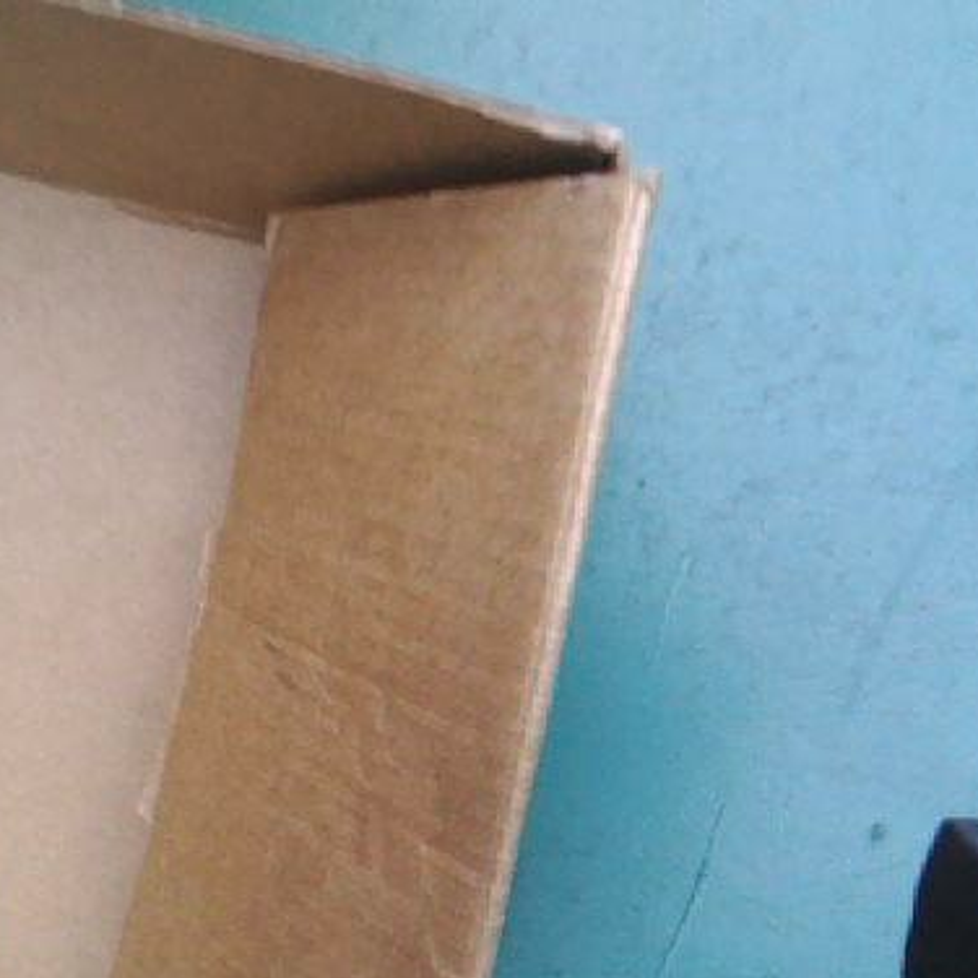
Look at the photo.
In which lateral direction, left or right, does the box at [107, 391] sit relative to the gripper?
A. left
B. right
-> A.
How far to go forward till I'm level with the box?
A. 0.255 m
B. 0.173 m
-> B.
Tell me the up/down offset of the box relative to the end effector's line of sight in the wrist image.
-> 0.009 m up
